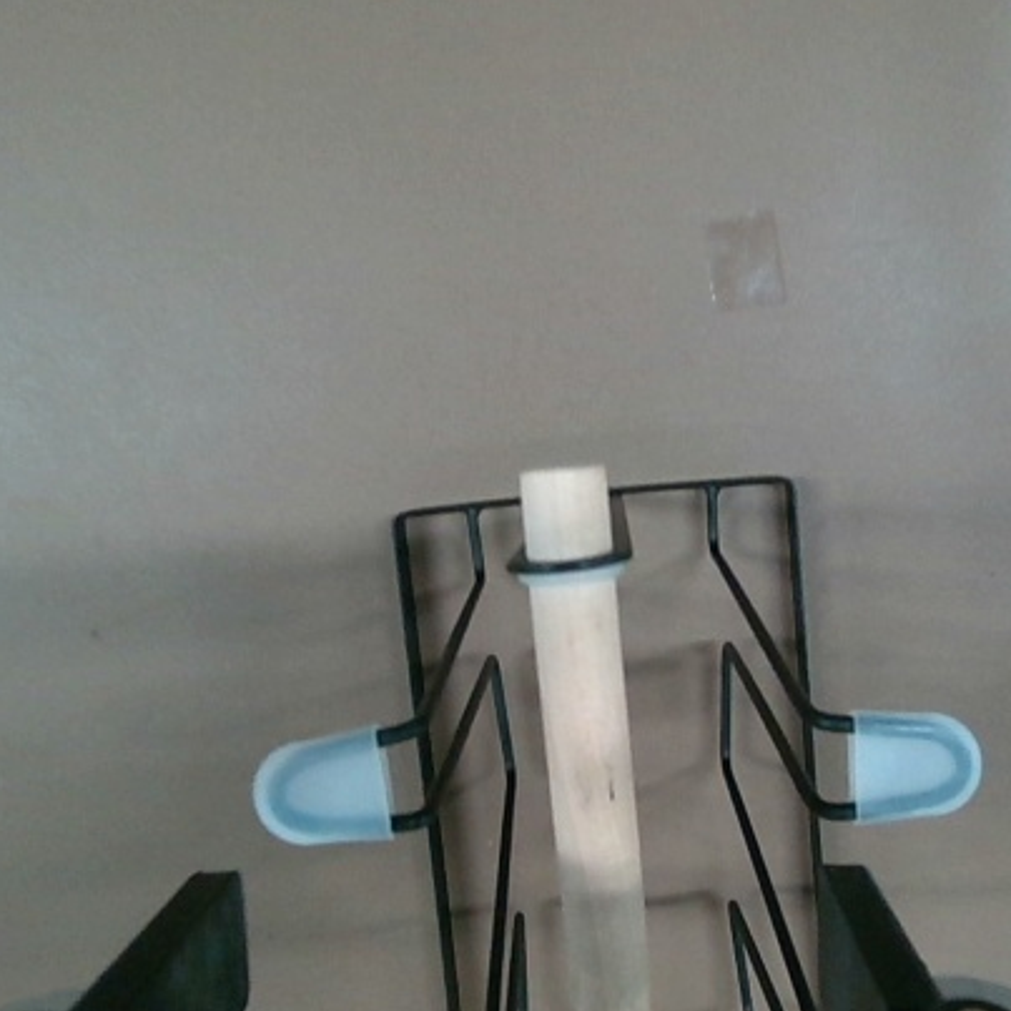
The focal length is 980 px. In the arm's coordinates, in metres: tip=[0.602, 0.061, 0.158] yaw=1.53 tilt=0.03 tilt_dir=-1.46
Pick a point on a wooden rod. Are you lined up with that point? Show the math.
Wooden rod: pixel (595, 788)
Where the gripper would land: (536, 887)
Gap right in the picture ≈ 0.011 m
Gap up in the picture ≈ 0.020 m
Picture right, in the arm's axes = (cos(yaw), sin(yaw)) = (cos(1.53), sin(1.53)) = (0.041, 0.999)
Picture up, in the arm's axes = (-sin(yaw), cos(yaw)) = (-0.999, 0.041)
Move = gap right × picture right + gap up × picture up = 0.011 × (0.041, 0.999) + 0.020 × (-0.999, 0.041) = (-0.020, 0.012) m
New position = tip + move = (0.602, 0.061) + (-0.020, 0.012) = (0.582, 0.073) m
Distance to move = √((-0.020)² + 0.012²) = 0.023 m
Lined up (within 0.02 m)? 0.023 ≥ 0.02, so no
